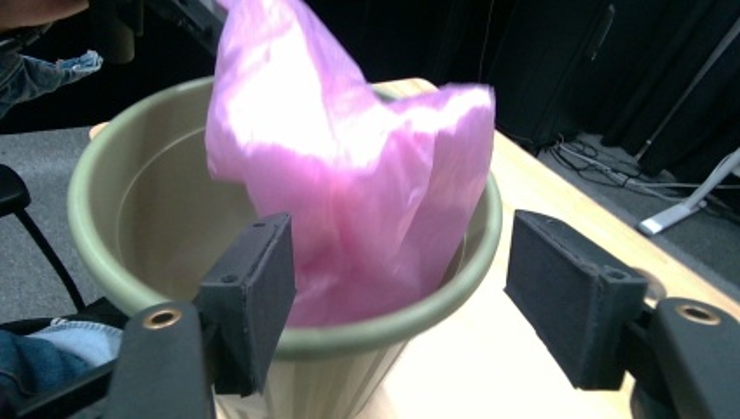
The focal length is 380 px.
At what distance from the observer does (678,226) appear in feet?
5.46

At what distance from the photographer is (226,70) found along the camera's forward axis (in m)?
0.16

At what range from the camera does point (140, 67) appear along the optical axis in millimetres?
1502

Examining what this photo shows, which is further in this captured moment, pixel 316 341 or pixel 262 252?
pixel 316 341

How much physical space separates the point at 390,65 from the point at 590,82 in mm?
918

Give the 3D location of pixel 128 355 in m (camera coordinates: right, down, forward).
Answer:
(-0.034, 0.020, 0.052)

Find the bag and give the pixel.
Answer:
(349,175)

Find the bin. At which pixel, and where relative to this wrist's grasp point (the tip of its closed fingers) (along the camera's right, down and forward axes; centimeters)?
[112, 217], offset (-13.5, -0.3, 7.3)

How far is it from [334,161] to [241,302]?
0.09 metres

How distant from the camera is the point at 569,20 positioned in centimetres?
142.4

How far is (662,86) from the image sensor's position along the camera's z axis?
1859mm

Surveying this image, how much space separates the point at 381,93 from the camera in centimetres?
28.1

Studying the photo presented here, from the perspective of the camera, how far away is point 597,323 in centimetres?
6.9

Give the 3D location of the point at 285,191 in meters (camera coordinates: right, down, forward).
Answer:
(-0.032, -0.007, 0.146)

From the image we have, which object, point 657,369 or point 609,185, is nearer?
point 657,369

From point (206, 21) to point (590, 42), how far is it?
167.8 centimetres

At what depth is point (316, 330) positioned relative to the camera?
134 millimetres

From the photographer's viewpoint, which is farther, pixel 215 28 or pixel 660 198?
pixel 660 198

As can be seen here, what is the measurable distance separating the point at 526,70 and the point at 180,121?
64.99 inches
